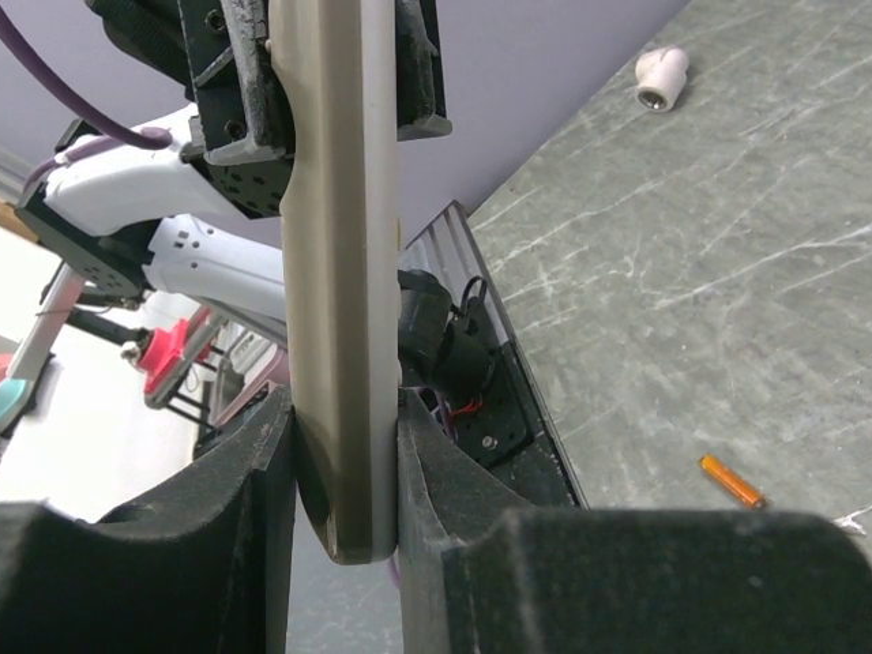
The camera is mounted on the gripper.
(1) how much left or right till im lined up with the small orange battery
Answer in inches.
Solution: 9 inches to the right
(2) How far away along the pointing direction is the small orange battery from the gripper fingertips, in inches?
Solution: 3 inches
